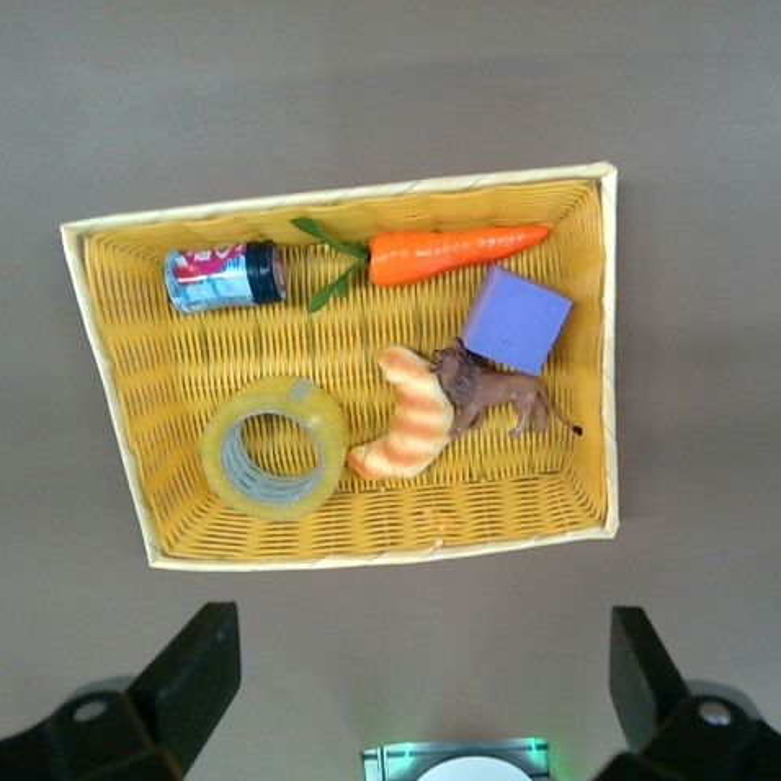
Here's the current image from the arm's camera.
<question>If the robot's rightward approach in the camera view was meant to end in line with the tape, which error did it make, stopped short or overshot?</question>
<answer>Overshot.</answer>
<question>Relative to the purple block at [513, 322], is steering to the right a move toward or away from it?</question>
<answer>Toward.</answer>
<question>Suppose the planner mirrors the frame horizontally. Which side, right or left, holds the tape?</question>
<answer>Right.</answer>
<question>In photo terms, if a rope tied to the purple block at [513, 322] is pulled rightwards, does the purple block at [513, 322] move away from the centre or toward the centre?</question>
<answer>Away from the centre.</answer>
